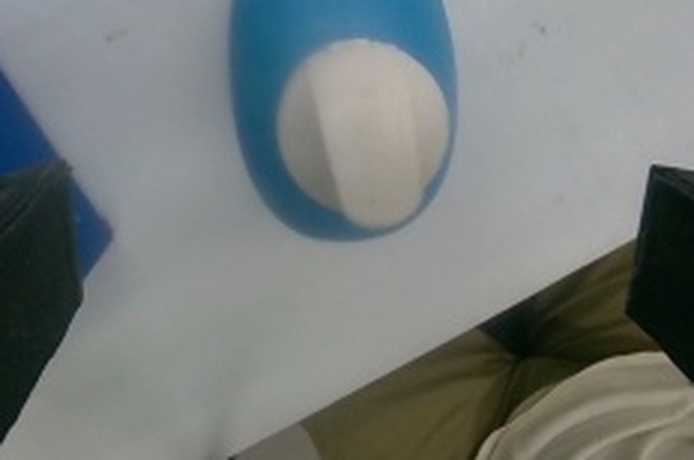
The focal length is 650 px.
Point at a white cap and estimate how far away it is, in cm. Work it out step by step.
Pixel: (363, 112)
Edges: (288, 88), (438, 169)
Apparent size = √((438 - 288)² + (169 - 88)²) = 170 px
Actual size ≈ 3.2 cm
Distance from the camera = focal length × actual size / apparent size = 650 × 3.2 / 170 = 12.2 cm
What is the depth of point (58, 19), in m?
0.299
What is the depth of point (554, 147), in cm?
32.2
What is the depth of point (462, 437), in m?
0.487
